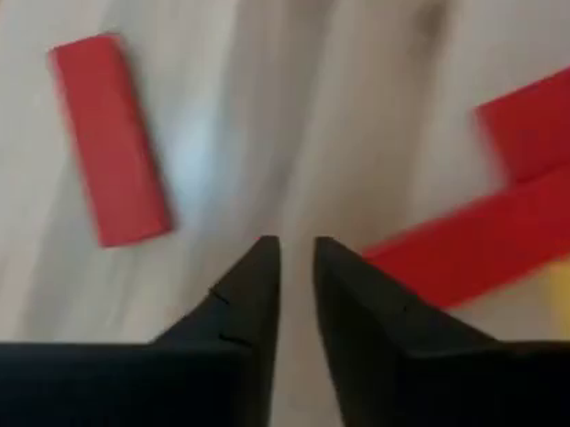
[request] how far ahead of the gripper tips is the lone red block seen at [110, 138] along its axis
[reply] 5.4 centimetres.
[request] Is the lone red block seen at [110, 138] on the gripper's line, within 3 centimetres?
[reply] No.
